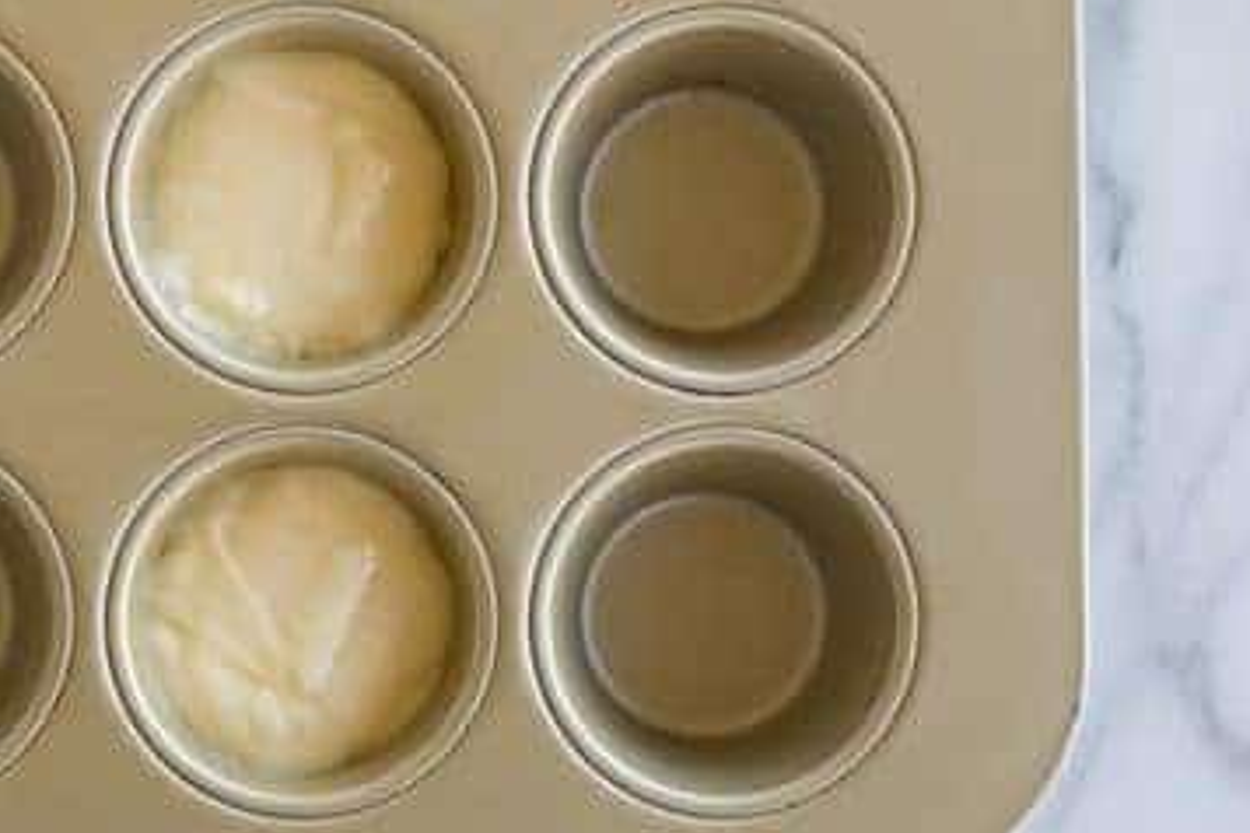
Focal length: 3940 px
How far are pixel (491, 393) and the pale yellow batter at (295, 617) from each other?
6.4 cm
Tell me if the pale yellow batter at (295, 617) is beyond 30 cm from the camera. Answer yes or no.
yes
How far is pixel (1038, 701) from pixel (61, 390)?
19.4 cm
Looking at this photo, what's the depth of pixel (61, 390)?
74.8 cm
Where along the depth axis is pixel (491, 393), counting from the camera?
74.8 cm
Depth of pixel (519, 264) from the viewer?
74.9 cm
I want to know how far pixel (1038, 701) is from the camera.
74.4 cm
